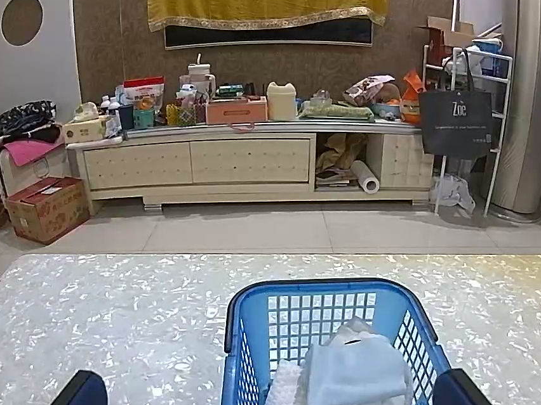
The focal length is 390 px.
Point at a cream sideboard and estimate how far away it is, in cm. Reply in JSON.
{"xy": [196, 164], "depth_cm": 167.4}
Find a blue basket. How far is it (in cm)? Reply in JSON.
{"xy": [273, 321], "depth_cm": 38.3}
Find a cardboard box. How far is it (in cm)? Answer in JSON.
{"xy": [47, 207], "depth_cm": 151.4}
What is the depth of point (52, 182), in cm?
167.9
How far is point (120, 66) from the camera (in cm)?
173.3
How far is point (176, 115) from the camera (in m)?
1.568
